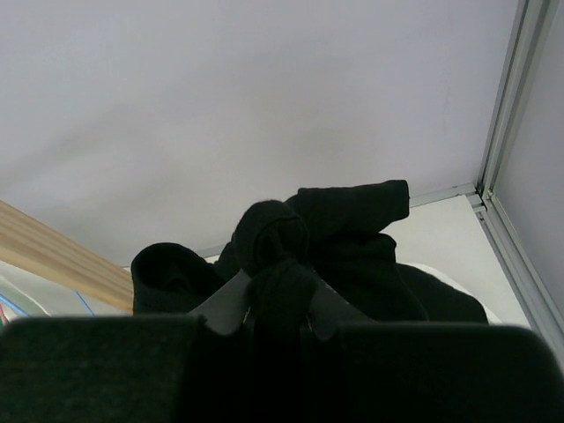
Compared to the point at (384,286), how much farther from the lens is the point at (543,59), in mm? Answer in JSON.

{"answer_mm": 289}

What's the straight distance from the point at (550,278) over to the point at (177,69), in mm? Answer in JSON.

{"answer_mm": 676}

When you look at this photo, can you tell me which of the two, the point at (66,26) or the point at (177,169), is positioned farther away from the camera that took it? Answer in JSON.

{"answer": "point at (177,169)"}

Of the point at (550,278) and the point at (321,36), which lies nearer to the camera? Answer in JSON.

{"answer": "point at (321,36)"}

